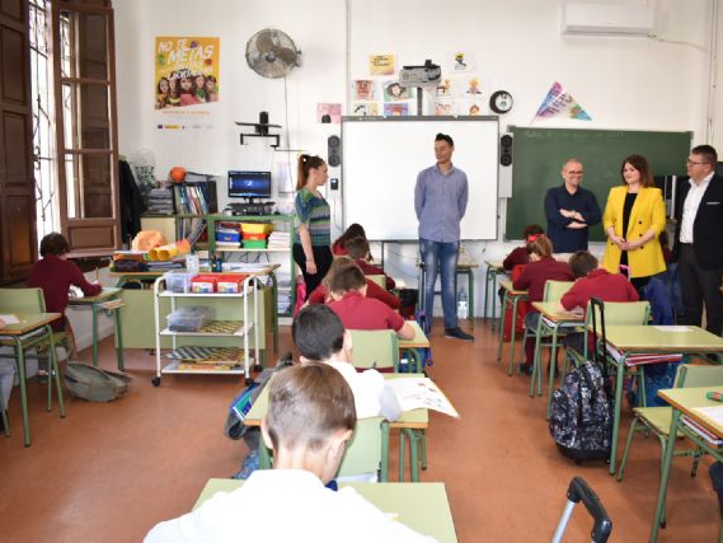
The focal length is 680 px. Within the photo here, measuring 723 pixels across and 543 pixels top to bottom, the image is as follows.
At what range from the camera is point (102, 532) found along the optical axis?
2.69 m

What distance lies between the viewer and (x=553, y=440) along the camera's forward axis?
372cm

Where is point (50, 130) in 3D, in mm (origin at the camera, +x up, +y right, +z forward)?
(1181, -2608, 5679)

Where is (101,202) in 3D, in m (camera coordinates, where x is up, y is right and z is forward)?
(0.60, -2.26, 5.89)

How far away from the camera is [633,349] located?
3.07 meters

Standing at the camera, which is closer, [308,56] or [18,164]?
[18,164]

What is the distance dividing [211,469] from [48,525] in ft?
2.56

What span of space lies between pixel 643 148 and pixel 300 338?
580 cm

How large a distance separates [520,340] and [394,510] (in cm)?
477

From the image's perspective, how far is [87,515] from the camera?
9.27 feet

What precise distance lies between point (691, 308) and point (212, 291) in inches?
137

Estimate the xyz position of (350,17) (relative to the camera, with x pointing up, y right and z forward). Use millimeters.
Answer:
(2539, -114, 6766)

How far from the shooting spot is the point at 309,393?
1.23 m

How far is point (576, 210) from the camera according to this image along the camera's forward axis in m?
5.76

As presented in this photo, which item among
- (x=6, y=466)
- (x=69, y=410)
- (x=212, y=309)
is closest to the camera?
(x=6, y=466)

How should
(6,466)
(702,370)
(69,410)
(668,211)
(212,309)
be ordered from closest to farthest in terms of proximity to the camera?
(702,370) → (6,466) → (69,410) → (212,309) → (668,211)

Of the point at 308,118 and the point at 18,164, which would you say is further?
the point at 308,118

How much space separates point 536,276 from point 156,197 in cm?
370

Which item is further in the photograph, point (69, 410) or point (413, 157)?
point (413, 157)

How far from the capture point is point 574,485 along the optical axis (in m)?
1.35

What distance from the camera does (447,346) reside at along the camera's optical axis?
5.81 meters

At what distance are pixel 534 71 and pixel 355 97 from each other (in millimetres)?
1837

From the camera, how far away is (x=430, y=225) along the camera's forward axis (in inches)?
234
